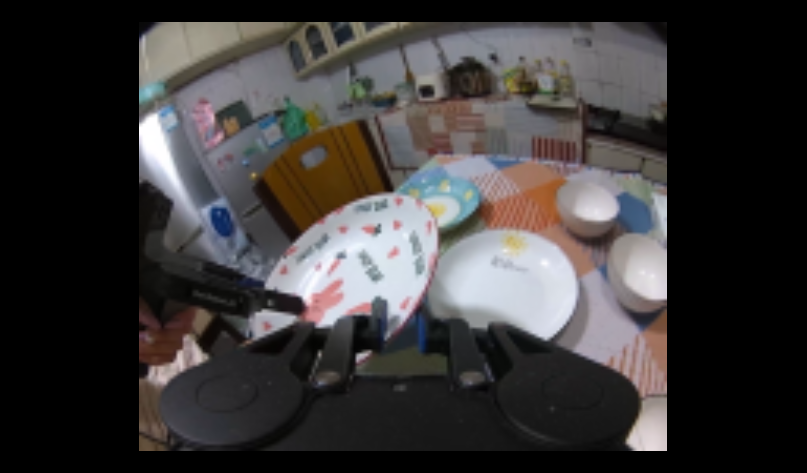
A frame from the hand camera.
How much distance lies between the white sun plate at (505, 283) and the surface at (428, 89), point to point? roughly 156.8 centimeters
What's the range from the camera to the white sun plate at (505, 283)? Close to 32.0 centimeters.
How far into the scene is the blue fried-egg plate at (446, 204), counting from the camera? Roughly 50.3 centimeters.
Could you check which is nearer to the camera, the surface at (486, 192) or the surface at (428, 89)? The nearer one is the surface at (486, 192).
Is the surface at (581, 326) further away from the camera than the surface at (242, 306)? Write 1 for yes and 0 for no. 1
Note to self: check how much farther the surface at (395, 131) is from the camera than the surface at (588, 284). It's 134.4 centimeters farther away.
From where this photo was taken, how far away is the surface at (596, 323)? Somewhere near 22.7 centimeters.
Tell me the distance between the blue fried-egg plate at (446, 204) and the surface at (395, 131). ~134.9 centimeters
